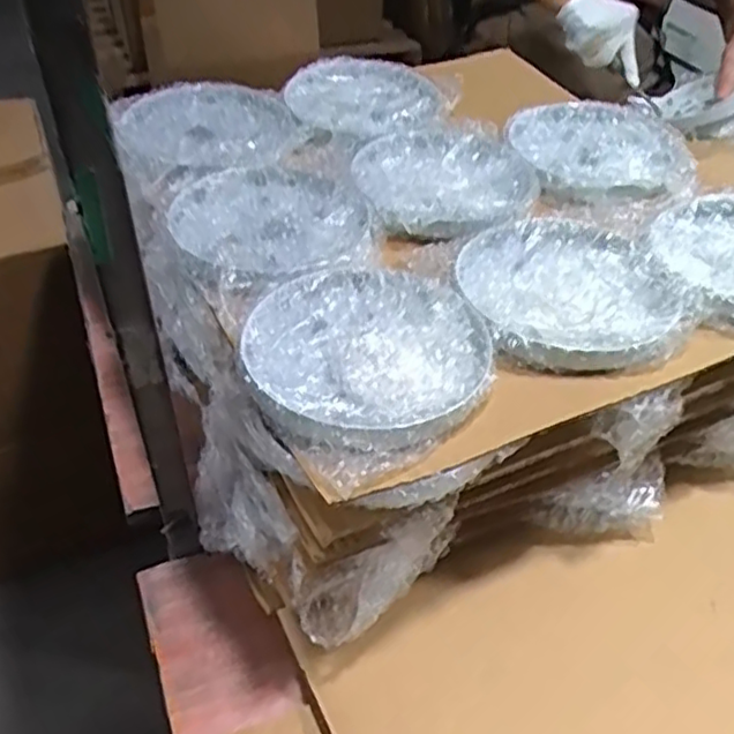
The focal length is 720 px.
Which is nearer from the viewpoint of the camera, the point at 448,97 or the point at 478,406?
the point at 478,406

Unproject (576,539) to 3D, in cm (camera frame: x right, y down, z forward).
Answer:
(13.4, 11.1, 46.0)

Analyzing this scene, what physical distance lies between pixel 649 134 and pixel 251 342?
0.390 meters

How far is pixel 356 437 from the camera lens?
34.4 centimetres

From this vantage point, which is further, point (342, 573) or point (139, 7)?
point (139, 7)

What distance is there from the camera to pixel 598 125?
0.599 m

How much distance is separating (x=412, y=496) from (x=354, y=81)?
42.9 cm

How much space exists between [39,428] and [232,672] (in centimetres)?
64.6

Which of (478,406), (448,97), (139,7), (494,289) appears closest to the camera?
(478,406)

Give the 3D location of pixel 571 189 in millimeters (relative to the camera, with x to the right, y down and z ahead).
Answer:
(150, -130, 526)

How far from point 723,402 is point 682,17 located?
1384mm

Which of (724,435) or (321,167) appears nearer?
(724,435)

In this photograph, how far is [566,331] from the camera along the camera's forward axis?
0.408m

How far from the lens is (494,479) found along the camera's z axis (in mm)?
381

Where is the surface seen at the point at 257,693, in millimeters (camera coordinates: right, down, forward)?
(-61, 184, 403)

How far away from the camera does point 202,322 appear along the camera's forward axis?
0.431m

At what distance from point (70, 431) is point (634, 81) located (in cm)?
86.6

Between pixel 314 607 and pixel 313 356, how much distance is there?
0.451 ft

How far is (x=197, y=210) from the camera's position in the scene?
19.39 inches

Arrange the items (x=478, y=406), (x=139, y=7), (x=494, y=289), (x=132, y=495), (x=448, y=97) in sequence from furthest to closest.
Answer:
(x=139, y=7) > (x=448, y=97) > (x=132, y=495) > (x=494, y=289) > (x=478, y=406)

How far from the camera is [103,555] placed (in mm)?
1159

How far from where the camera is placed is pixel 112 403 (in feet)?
1.815

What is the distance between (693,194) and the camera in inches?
20.57
